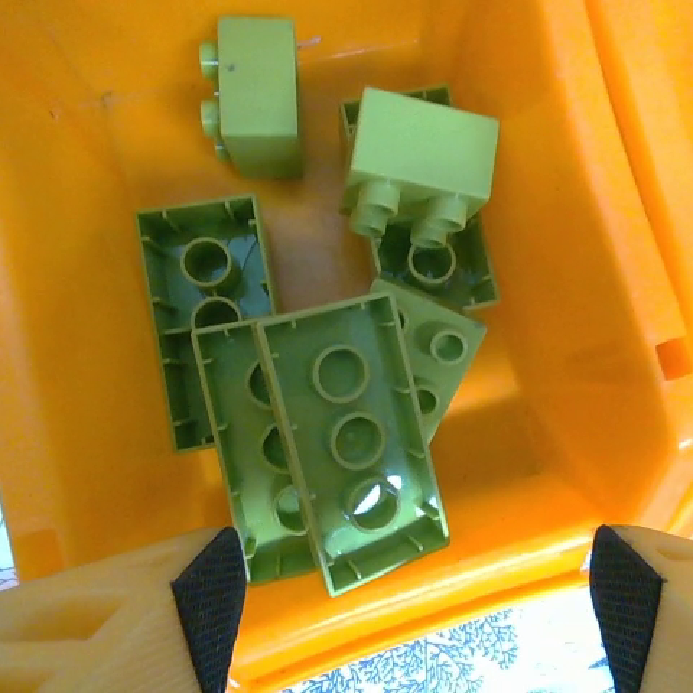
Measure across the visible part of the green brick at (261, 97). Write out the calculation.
Actual size ≈ 2.0 cm
Edge pixels: (217, 97), (296, 97)
Size in the image = 296 - 217 = 79 px
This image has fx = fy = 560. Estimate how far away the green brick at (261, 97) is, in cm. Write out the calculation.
Distance = focal length * actual size / size in the image = 560 * 2.0 / 79 = 14.2 cm
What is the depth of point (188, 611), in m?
0.074
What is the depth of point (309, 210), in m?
0.172
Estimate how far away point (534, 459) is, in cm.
17.3
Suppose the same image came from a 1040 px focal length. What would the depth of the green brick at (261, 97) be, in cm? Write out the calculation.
Distance = focal length * actual size / size in the image = 1040 * 2.0 / 79 = 26.3 cm
